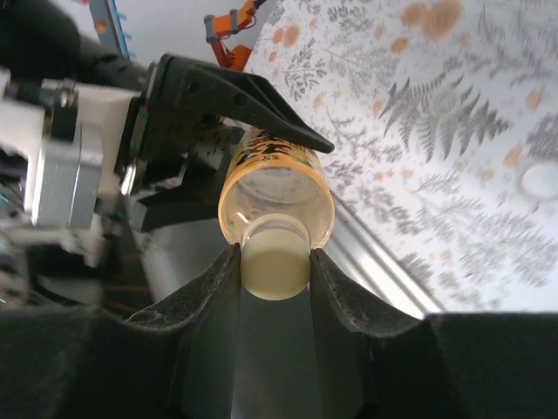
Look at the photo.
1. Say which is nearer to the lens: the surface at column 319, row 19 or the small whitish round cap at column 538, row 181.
The small whitish round cap at column 538, row 181.
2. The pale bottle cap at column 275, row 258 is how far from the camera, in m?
0.134 m.
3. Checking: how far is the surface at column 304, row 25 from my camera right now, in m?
0.593 m.
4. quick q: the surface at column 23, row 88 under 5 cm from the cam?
No.
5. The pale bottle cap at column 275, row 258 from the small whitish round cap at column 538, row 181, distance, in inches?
12.3 in.
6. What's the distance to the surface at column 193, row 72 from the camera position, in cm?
17.3 cm.
